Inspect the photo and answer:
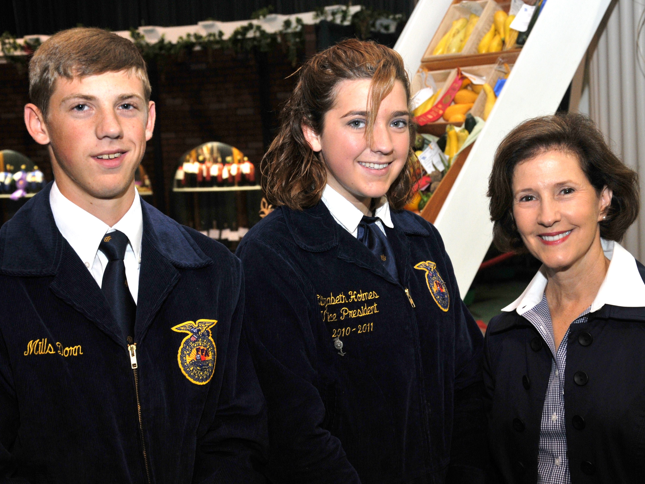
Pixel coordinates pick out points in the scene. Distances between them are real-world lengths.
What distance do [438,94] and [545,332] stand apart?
2.18 metres

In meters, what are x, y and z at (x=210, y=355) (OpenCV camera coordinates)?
(-0.24, 0.24, 1.26)

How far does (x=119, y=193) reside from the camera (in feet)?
4.02

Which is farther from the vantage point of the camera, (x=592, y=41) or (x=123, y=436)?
(x=592, y=41)

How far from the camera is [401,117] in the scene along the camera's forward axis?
147 centimetres

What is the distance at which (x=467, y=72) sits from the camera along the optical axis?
134 inches

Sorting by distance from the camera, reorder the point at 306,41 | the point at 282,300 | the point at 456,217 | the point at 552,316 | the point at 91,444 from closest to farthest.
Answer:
the point at 91,444 < the point at 282,300 < the point at 552,316 < the point at 456,217 < the point at 306,41

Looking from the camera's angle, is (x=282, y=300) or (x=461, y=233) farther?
(x=461, y=233)

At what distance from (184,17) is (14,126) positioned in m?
3.12

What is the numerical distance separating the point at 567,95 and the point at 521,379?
4.16 meters

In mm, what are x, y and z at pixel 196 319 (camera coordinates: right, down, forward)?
(-272, 166, 1256)

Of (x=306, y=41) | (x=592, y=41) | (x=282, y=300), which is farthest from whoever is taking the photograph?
(x=306, y=41)

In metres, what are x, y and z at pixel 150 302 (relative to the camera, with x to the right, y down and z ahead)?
(-0.35, 0.12, 1.20)

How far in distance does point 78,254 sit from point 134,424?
1.19 ft

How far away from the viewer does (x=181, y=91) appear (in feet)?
26.5

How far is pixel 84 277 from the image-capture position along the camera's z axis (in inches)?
45.6

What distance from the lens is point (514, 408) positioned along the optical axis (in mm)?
1509

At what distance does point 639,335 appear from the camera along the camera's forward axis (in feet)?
4.46

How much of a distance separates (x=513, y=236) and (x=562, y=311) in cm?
27

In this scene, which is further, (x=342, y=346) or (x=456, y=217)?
(x=456, y=217)

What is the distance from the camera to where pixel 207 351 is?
1.25 meters

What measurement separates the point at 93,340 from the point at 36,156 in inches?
333

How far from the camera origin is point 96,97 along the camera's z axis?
1.18 m
